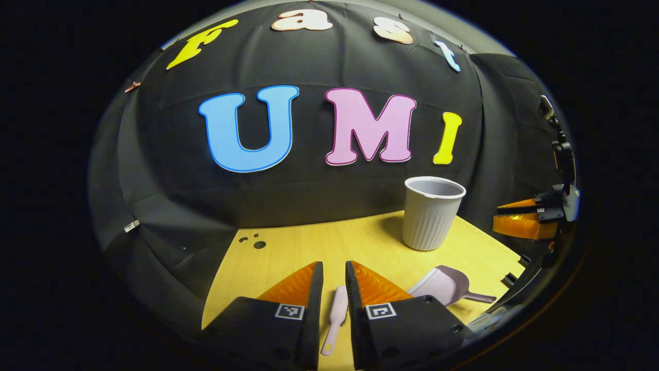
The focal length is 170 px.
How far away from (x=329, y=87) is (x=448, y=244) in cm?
72.1

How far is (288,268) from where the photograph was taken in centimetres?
44.6

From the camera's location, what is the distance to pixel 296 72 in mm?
361

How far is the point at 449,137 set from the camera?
21.27 inches

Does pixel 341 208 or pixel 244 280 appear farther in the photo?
pixel 341 208

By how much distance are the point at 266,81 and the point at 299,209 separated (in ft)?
1.652

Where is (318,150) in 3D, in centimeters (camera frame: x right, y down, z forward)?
(-3.0, -13.4, 49.9)

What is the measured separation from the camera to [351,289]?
97mm

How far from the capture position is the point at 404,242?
50.2 centimetres

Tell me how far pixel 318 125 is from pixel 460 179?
761 millimetres

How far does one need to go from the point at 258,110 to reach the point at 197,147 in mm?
256

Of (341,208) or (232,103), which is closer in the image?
(232,103)

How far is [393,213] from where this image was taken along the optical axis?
723mm

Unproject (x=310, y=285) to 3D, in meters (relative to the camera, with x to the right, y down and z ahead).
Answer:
(-0.013, 0.076, 0.094)

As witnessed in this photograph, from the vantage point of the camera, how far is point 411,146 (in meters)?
0.535

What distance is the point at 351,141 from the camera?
50.2 cm
